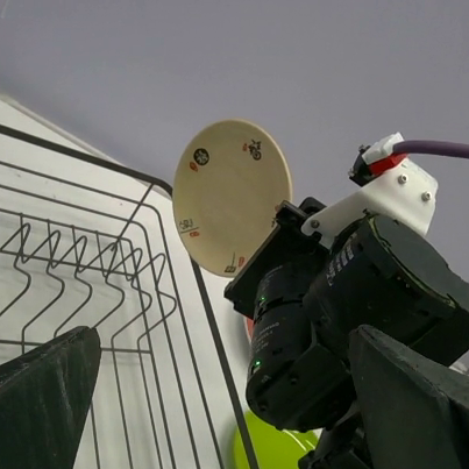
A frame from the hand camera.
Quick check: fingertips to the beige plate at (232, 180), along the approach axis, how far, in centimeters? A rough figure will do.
28 centimeters
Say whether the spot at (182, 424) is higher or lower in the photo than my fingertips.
lower
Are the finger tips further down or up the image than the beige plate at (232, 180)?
down
